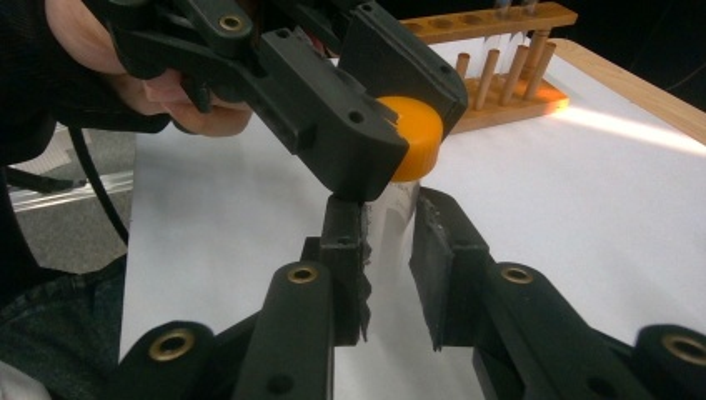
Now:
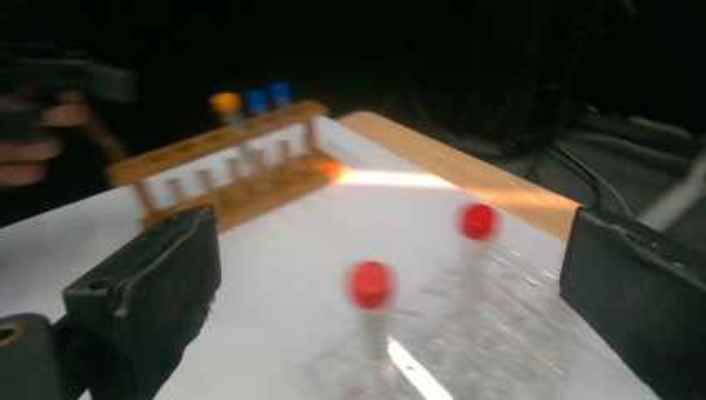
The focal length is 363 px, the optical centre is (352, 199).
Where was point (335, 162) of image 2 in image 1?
[556, 92]
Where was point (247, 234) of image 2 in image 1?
[447, 149]
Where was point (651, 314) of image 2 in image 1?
on the gripper
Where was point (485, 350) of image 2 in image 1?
out of view
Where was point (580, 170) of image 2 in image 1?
out of view
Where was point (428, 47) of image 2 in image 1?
out of view
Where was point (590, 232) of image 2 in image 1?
on the gripper
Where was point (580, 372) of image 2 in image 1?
out of view
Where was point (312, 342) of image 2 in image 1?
hidden
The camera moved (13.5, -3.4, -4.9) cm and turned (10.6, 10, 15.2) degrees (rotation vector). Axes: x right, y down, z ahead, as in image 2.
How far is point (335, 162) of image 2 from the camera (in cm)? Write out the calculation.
Same point in image 1: (556, 92)
Lens distortion: small
Corrected for the turn = (556, 92) rotated by (-10.6, -10, -15.2) degrees = (451, 130)
Parallax in x = 451 - 335 = 116 px
Pixels from centre = 451 - 352 = 99 px
Depth = (focal length * move right - pixels from centre * move ahead) / parallax = (363 * 13.5 - 99 * (-4.9)) / 116 = (4900.5 - (-485.1)) / 116 = 5385.6 / 116 = 46.4 cm
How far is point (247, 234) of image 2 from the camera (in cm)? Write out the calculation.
Same point in image 1: (447, 149)
Lens distortion: small
Corrected for the turn = (447, 149) rotated by (-10.6, -10, -15.2) degrees = (374, 202)
Parallax in x = 374 - 247 = 127 px
Pixels from centre = 374 - 352 = 22 px
Depth = (focal length * move right - pixels from centre * move ahead) / parallax = (363 * 13.5 - 22 * (-4.9)) / 127 = (4900.5 - (-107.8)) / 127 = 5008.3 / 127 = 39.4 cm
